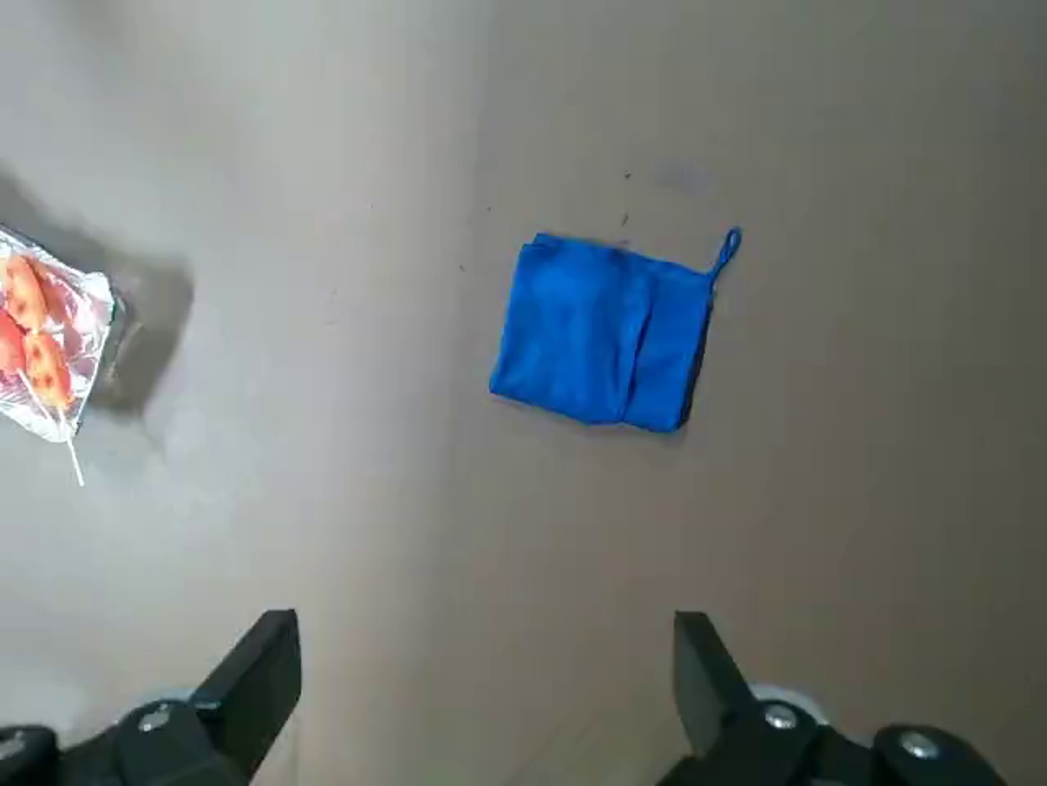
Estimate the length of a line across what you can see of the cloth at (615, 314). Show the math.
Physical span ≈ 17.0 cm
Edge pixels: (511, 290), (703, 335)
Apparent span = √((703 - 511)² + (335 - 290)²) = 197 px
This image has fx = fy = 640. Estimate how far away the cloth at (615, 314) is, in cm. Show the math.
Distance = focal length · physical span / apparent span = 640 · 17.0 / 197 = 55.2 cm
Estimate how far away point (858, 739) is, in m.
0.591
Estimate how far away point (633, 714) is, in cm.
60.0
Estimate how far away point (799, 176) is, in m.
0.533
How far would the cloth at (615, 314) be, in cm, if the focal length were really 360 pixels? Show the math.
Distance = focal length · physical span / apparent span = 360 · 17.0 / 197 = 31.1 cm
